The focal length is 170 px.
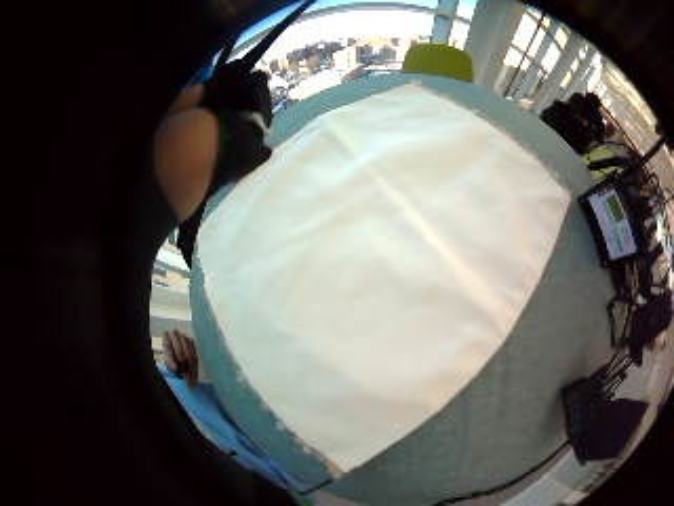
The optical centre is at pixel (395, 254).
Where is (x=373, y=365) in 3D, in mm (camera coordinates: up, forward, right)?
(-80, 108, -15)

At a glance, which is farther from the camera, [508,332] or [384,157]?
[384,157]

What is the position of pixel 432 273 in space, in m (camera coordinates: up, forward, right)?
(-0.014, 0.132, 0.029)

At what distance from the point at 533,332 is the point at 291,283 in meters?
0.23

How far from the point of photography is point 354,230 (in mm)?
140

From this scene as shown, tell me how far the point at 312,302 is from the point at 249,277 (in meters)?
0.08

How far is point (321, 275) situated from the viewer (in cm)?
12.8

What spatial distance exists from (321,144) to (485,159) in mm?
211

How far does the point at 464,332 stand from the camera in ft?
0.39

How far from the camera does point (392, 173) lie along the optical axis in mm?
161

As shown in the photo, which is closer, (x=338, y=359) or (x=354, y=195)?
(x=338, y=359)

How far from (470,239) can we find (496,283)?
0.147 ft

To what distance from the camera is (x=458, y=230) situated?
14.4cm

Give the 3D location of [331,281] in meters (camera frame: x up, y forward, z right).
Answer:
(-0.020, 0.127, -0.049)

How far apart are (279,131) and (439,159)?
311 millimetres

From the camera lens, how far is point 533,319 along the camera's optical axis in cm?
12.6

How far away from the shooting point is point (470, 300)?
12.6cm

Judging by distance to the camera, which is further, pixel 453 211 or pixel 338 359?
pixel 453 211

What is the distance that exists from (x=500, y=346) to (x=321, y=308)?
0.15 metres

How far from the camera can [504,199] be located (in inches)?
6.30

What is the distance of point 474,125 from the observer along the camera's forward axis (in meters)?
0.21
